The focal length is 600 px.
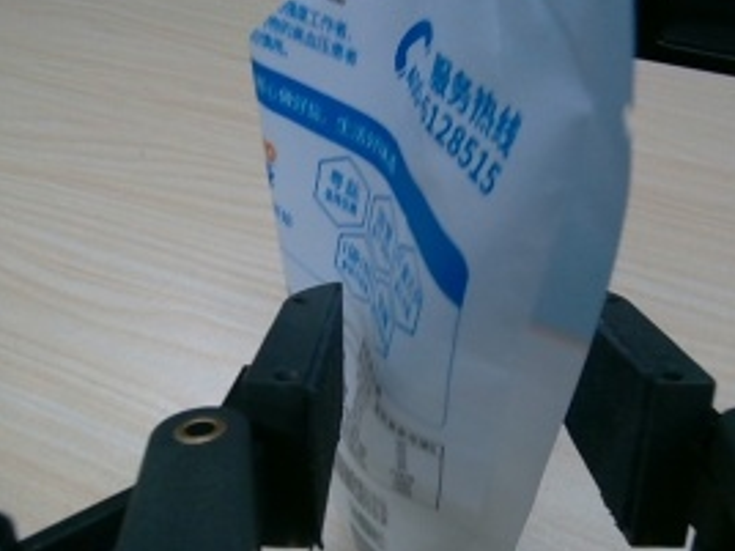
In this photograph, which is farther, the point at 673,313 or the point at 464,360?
the point at 673,313

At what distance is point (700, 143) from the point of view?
0.352 meters

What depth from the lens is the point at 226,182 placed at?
1.109 feet

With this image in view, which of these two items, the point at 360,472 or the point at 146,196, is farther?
the point at 146,196

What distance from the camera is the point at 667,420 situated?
72mm

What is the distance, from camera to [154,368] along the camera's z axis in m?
0.251

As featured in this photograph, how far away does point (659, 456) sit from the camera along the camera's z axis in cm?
7.3

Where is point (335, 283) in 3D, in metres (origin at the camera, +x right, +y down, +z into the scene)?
(-0.005, 0.001, 0.095)

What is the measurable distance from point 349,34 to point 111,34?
0.461m

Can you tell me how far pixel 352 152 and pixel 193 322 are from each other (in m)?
0.206

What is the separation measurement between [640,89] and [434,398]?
396 mm

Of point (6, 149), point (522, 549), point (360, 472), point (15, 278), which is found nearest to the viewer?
point (360, 472)

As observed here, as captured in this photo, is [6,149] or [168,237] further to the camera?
[6,149]

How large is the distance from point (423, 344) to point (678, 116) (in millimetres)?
375

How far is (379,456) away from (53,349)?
21.3cm

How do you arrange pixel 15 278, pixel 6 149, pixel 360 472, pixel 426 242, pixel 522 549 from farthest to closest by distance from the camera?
pixel 6 149 > pixel 15 278 > pixel 522 549 > pixel 360 472 > pixel 426 242

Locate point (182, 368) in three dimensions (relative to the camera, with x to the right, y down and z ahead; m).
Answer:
(-0.076, 0.039, 0.250)

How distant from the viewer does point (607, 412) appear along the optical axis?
3.23 inches

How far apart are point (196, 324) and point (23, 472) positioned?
0.276 feet

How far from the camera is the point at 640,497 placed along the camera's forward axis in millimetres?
75

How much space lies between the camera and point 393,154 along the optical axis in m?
0.070

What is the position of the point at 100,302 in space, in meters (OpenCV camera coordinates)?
(-0.121, 0.013, 0.278)

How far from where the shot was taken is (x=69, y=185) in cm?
34.0
